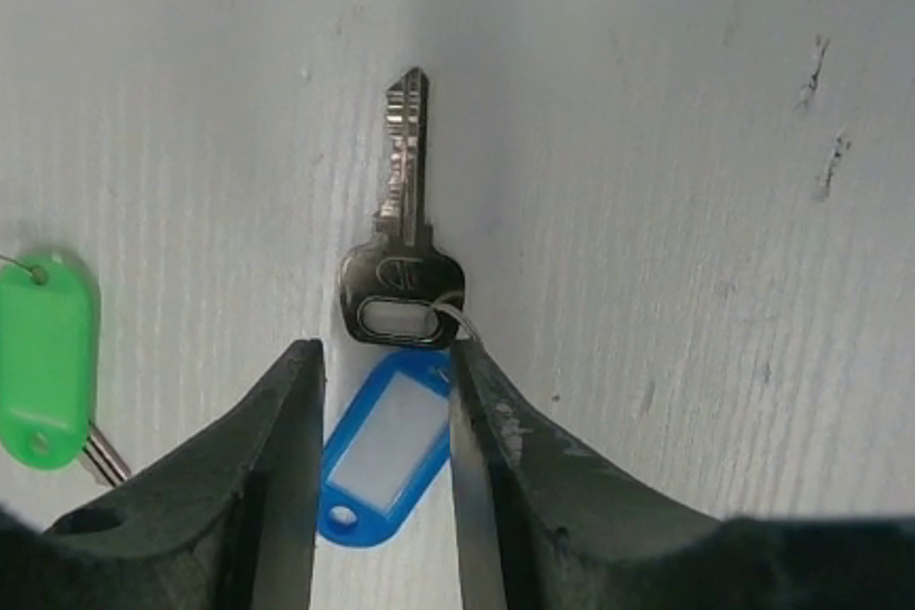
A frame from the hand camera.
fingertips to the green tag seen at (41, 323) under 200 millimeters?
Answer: yep
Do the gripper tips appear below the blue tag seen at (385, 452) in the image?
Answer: Nope.
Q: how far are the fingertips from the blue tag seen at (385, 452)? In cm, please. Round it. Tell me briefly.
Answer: The distance separating the blue tag seen at (385, 452) from the fingertips is 3 centimeters.
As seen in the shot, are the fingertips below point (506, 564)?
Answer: Nope.
